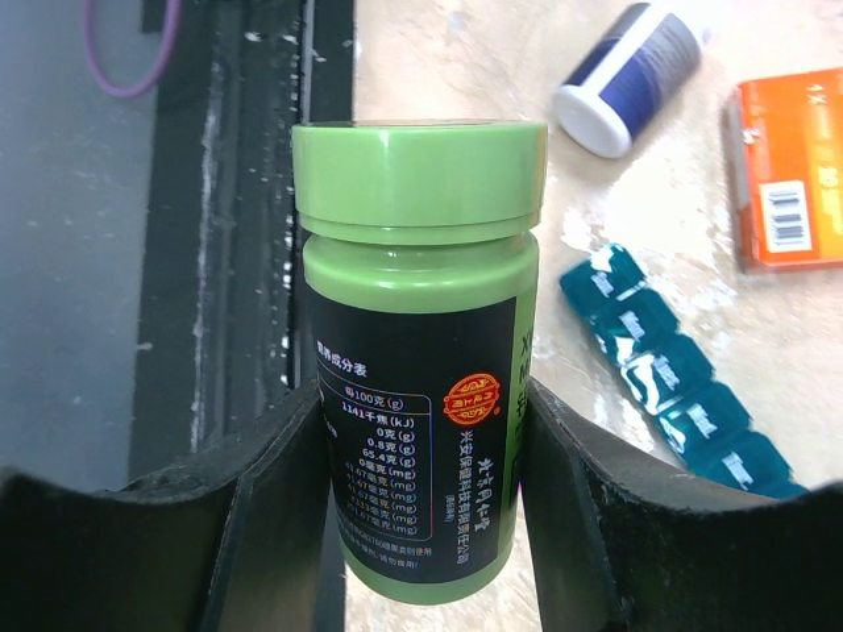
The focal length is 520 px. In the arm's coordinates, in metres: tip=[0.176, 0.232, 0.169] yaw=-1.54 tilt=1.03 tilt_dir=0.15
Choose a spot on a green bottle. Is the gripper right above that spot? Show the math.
Green bottle: pixel (415, 382)
Spot straight below the gripper: (427, 386)
Error right in the image ≈ 0.009 m, ignoring height (the point only appears left of the landing spot because of the viewpoint)
Error up in the image ≈ -0.001 m
Image right, in the arm's axes = (cos(yaw), sin(yaw)) = (cos(-1.54), sin(-1.54)) = (0.031, -1.000)
Image up, in the arm's axes = (-sin(yaw), cos(yaw)) = (1.000, 0.031)
Move = error right · image right + error up · image up = 0.009 · (0.031, -1.000) + (-0.001) · (1.000, 0.031) = (-0.001, -0.009) m
Goal = tip + move = (0.176, 0.232) + (-0.001, -0.009) = (0.175, 0.223) m
Distance to move = √((-0.001)² + (-0.009)²) = 0.009 m
Lined up (within 0.02 m)? 0.009 < 0.02, so yes
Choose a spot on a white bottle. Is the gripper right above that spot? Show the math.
White bottle: pixel (627, 79)
Spot straight below the gripper: (427, 386)
Error right in the image ≈ 0.080 m
Error up in the image ≈ 0.154 m
Image right, in the arm's axes = (cos(yaw), sin(yaw)) = (cos(-1.54), sin(-1.54)) = (0.031, -1.000)
Image up, in the arm's axes = (-sin(yaw), cos(yaw)) = (1.000, 0.031)
Move = error right · image right + error up · image up = 0.080 · (0.031, -1.000) + 0.154 · (1.000, 0.031) = (0.156, -0.075) m
Goal = tip + move = (0.176, 0.232) + (0.156, -0.075) = (0.332, 0.157) m
Distance to move = √(0.156² + (-0.075)²) = 0.173 m
Lined up (within 0.02 m)? 0.173 ≥ 0.02, so no
